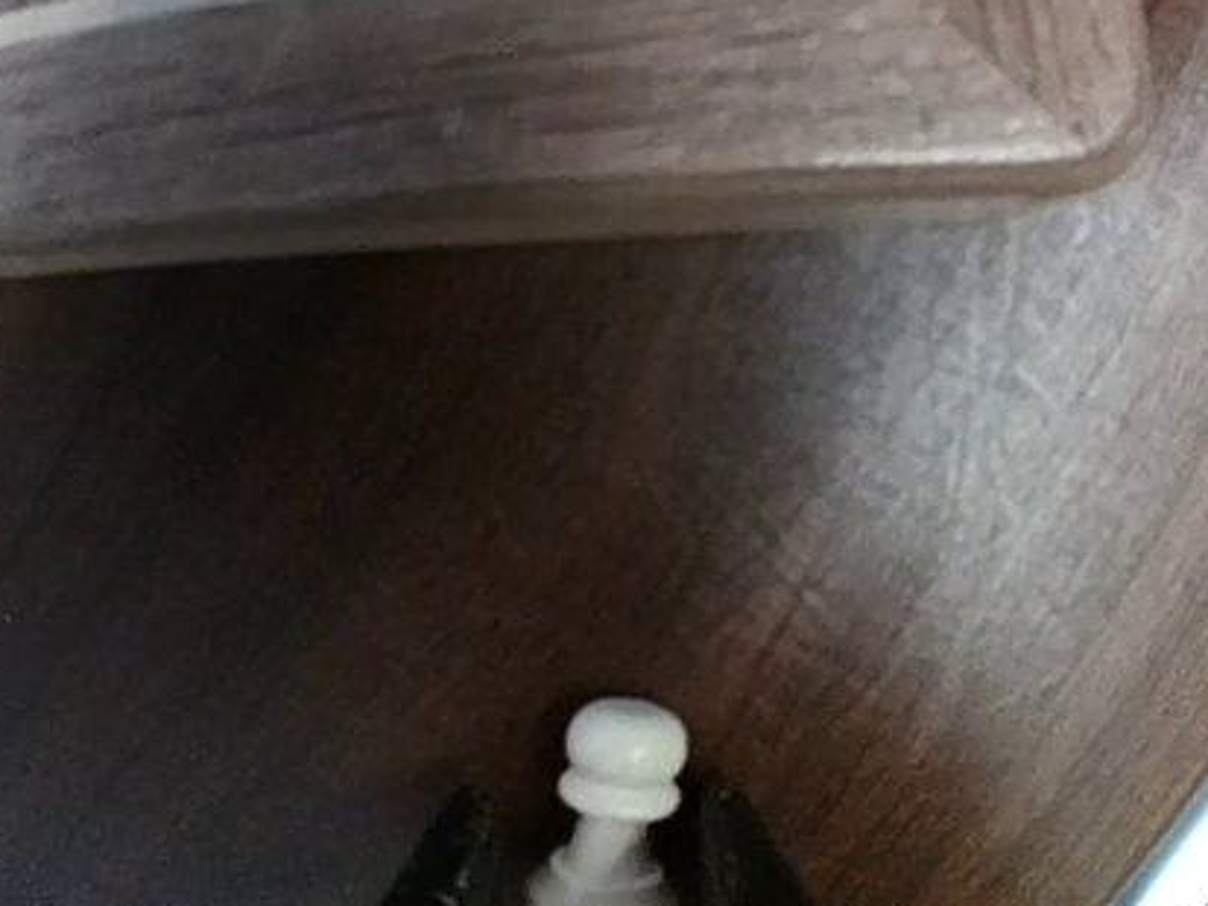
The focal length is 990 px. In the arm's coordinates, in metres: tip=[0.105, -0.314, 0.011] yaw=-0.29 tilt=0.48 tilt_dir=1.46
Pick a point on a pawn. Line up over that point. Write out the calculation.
Pawn: pixel (601, 901)
Going straight down, the gripper lands at: (602, 834)
Gap right in the image ≈ 0.000 m
Gap up in the image ≈ -0.007 m
Image right, in the arm's axes = (cos(yaw), sin(yaw)) = (cos(-0.29), sin(-0.29)) = (0.958, -0.286)
Image up, in the arm's axes = (-sin(yaw), cos(yaw)) = (0.286, 0.958)
Move = gap right × image right + gap up × image up = 0.000 × (0.958, -0.286) + (-0.007) × (0.286, 0.958) = (-0.002, -0.007) m
Target = tip + move = (0.105, -0.314) + (-0.002, -0.007) = (0.103, -0.321) m
Length of the move = √((-0.002)² + (-0.007)²) = 0.007 m
Lined up before the move (within 0.02 m)? 0.007 < 0.02, so yes
